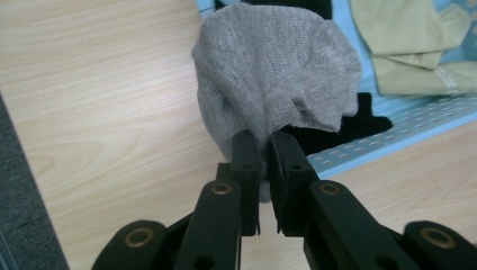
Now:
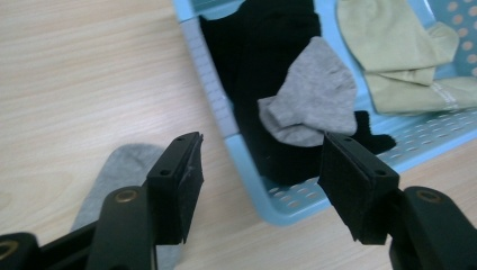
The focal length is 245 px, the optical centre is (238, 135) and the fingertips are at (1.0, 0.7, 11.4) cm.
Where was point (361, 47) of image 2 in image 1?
[371, 30]
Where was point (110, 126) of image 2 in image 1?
[135, 101]
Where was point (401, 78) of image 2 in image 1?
[407, 61]
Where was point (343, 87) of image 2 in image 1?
[349, 70]
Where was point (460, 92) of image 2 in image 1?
[462, 78]
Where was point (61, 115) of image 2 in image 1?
[91, 90]
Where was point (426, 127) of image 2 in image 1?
[425, 110]
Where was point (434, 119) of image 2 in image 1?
[435, 103]
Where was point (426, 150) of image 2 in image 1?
[419, 132]
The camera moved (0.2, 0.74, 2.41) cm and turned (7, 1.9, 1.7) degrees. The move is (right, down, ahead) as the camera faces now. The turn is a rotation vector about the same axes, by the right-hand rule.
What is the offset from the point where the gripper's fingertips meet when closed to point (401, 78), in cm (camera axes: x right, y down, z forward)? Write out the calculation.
Same point in image 1: (407, 61)
Lens distortion: small
Without the rotation = (407, 61) rotated by (-7, -1.9, -1.7) degrees = (389, 89)
Parallax in x = 389 - 401 = -12 px
Pixels from centre = 389 - 238 = 151 px
Depth = (focal length * move right - pixels from centre * move ahead) / parallax = (245 * 0.2 - 151 * 2.41) / (-12) = (49 - 363.91) / (-12) = -314.91 / (-12) = 26.2 cm
Right of the camera = (x - centre x) * depth / focal length = (401 - 238) * 26.2 / 245 = 17.4 cm
Down from the camera = (y - centre y) * depth / focal length = (78 - 135) * 26.2 / 245 = -6.1 cm
From the fingertips = (right, down, depth) - fingertips = (17.4, -6.1, 26.2) - (1.0, 0.7, 11.4) = (16.4, -6.8, 14.8) cm
Is that point where the fingertips would close? no
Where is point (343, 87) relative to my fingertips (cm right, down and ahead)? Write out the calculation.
Same point in image 1: (349, 70)
Lens distortion: small
Without the rotation = (349, 70) rotated by (-7, -1.9, -1.7) degrees = (335, 99)
Parallax in y = 99 - 87 = 12 px
Pixels from centre = 99 - 135 = -36 px
Depth = (focal length * move down - pixels from centre * move ahead) / parallax = (245 * 0.74 - (-36) * 2.41) / 12 = (181.3 - (-86.76)) / 12 = 268.06 / 12 = 22.3 cm
Right of the camera = (x - centre x) * depth / focal length = (343 - 238) * 22.3 / 245 = 9.6 cm
Down from the camera = (y - centre y) * depth / focal length = (87 - 135) * 22.3 / 245 = -4.4 cm
From the fingertips = (right, down, depth) - fingertips = (9.6, -4.4, 22.3) - (1.0, 0.7, 11.4) = (8.6, -5.1, 10.9) cm
Is that point where the fingertips would close? no
